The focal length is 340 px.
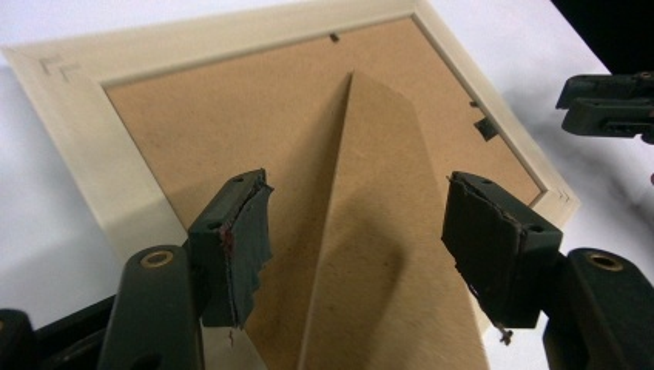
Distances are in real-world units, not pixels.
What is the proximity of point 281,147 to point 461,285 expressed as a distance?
0.098 metres

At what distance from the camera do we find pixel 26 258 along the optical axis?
117 millimetres

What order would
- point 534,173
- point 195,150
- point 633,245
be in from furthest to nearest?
point 633,245
point 534,173
point 195,150

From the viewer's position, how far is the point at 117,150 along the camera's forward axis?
0.407 feet

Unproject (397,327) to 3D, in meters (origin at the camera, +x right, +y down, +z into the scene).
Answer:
(0.017, 0.035, 0.083)

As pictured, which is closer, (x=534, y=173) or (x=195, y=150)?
(x=195, y=150)

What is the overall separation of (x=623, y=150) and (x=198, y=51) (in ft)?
1.298

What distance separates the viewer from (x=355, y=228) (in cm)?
9.8

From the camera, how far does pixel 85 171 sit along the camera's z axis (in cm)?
11.7

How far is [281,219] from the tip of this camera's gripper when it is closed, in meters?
0.038

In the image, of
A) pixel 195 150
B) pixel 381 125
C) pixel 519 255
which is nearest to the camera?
pixel 519 255

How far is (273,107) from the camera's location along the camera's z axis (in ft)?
0.540

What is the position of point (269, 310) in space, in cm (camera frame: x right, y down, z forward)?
(-2.1, 4.6, 12.2)

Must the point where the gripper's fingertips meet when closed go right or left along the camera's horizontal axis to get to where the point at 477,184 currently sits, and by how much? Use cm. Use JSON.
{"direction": "right", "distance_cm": 3.1}

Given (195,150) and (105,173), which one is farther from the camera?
(195,150)

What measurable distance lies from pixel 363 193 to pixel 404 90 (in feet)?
0.393

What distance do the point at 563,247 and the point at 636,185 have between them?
0.489ft

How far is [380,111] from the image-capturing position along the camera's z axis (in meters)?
0.173

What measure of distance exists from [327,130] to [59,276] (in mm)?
126

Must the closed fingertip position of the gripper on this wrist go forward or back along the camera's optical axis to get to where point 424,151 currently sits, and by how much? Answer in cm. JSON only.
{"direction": "forward", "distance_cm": 5.4}

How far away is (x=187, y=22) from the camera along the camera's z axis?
0.520 feet

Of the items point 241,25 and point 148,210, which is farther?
point 241,25

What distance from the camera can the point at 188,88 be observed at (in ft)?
0.490

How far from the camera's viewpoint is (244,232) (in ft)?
0.262

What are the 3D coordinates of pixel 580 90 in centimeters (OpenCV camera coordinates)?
(17.0, -6.4, 22.3)

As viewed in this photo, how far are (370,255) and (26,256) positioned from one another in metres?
0.120

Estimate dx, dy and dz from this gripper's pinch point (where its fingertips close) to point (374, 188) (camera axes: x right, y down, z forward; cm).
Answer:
(0.7, -0.6, 0.5)
